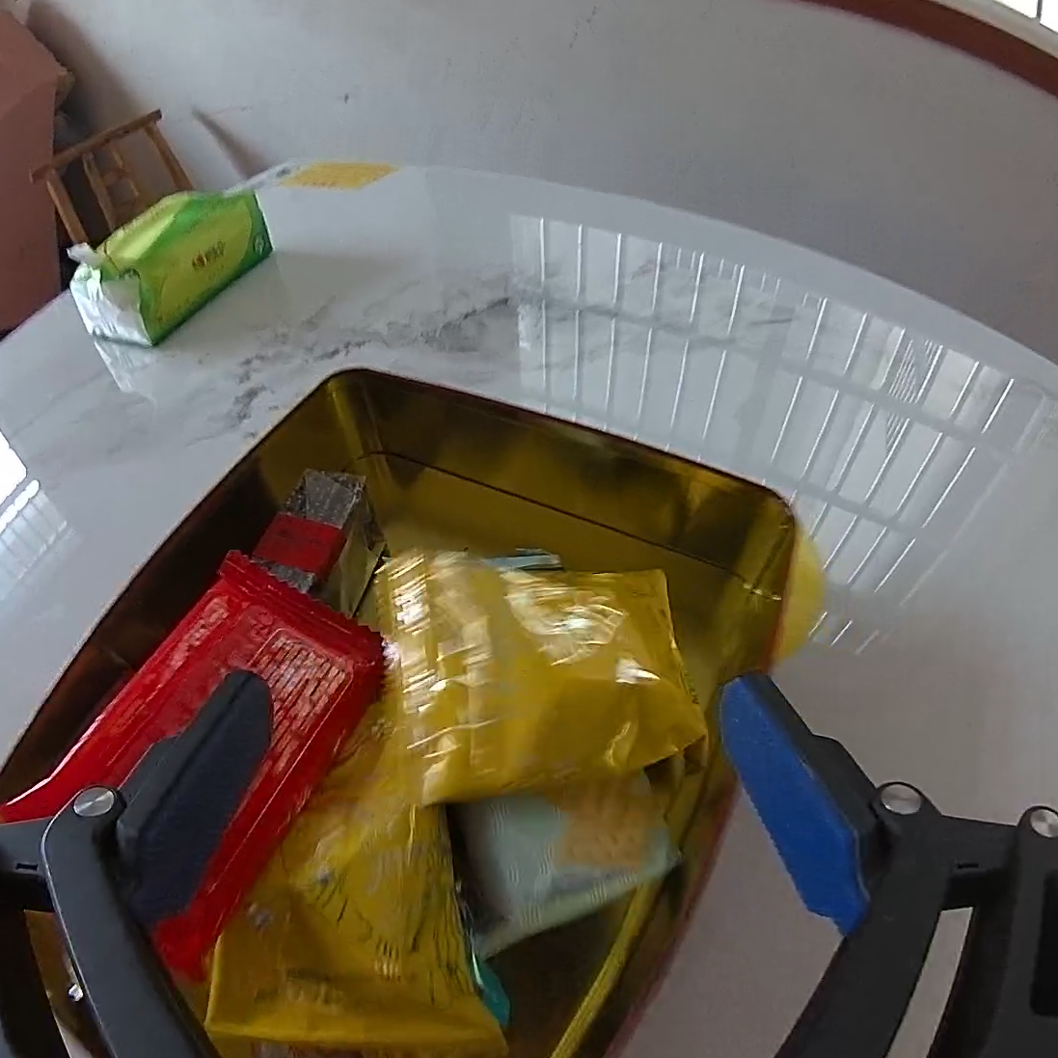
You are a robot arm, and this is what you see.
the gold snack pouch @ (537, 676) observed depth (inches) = 5.5
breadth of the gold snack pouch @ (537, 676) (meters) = 0.079
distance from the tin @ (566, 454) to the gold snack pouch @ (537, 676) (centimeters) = 8.5
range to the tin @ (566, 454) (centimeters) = 19.9
